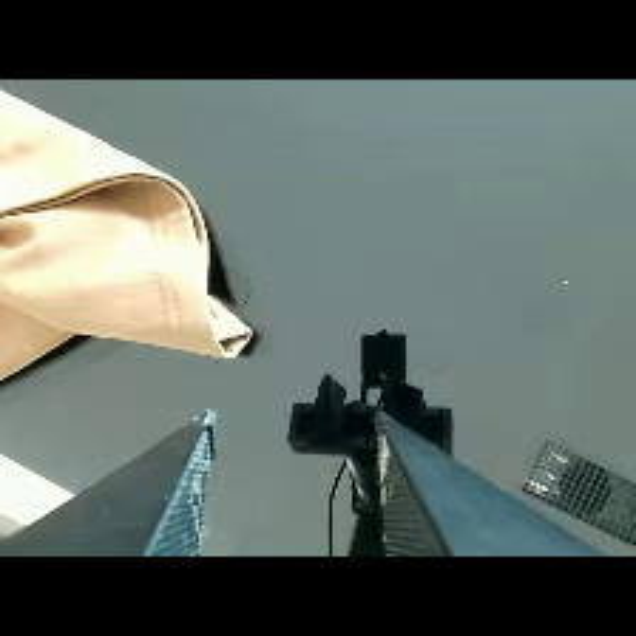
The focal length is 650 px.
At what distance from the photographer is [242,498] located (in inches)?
12.71

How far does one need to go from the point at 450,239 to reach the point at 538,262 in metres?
0.042

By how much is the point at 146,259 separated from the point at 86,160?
0.188 ft

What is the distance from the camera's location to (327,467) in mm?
318

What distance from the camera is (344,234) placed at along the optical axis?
12.63 inches

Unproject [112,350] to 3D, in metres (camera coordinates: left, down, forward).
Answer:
(0.085, -0.001, 0.336)

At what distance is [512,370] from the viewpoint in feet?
1.017

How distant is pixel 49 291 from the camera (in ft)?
1.024

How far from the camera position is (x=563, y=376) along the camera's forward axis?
307mm

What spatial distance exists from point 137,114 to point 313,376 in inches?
6.34

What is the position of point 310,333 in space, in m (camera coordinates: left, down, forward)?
(-0.017, -0.010, 0.322)

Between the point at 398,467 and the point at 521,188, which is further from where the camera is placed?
the point at 521,188

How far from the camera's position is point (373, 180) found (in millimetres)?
319

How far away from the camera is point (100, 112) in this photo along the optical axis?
0.336m

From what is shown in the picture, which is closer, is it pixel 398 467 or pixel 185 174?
pixel 398 467

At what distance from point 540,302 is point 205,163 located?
17.7 centimetres

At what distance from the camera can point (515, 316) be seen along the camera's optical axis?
0.310 m

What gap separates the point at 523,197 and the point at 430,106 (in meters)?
0.063

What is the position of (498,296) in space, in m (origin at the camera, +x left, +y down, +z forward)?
(-0.106, -0.027, 0.312)

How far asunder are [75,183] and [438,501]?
10.01 inches
